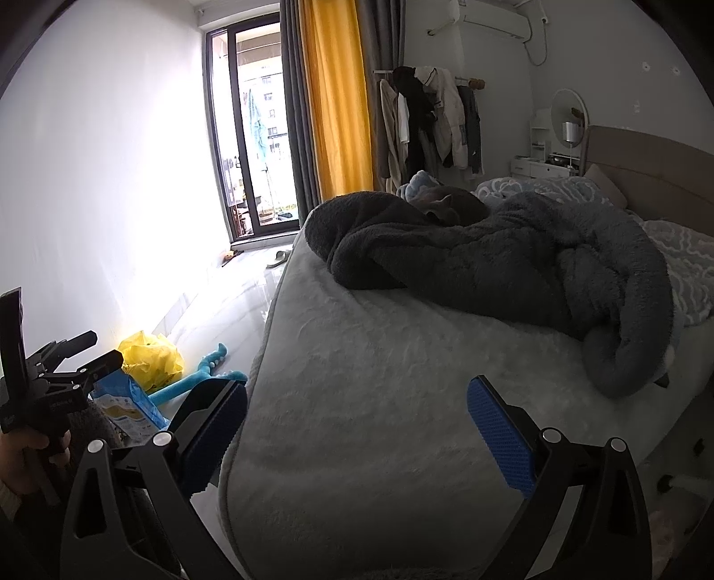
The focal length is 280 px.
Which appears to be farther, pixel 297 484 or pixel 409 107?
pixel 409 107

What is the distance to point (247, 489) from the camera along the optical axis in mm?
200

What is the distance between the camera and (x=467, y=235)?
0.50 meters

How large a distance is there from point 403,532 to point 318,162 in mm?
2120

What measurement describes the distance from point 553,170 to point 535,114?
80.5cm

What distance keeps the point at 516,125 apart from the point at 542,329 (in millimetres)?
2535

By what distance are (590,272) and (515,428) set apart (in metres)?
0.35

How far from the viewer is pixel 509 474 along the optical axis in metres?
0.07

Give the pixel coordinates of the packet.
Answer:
[127, 408]

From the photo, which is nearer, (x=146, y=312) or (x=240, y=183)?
(x=146, y=312)

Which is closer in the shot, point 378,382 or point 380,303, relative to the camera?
point 378,382

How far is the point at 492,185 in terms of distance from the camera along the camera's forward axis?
94.6 centimetres

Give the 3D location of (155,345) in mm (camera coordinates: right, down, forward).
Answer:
(-827, 186, 899)

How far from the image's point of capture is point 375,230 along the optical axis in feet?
1.57

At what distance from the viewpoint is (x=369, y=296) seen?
51.6 cm

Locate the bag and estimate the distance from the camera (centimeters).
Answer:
(152, 357), 87.0 centimeters

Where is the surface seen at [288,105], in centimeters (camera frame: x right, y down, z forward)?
(-50.6, -144.7, 160.3)

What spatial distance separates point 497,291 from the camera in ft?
1.31

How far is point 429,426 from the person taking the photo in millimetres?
249
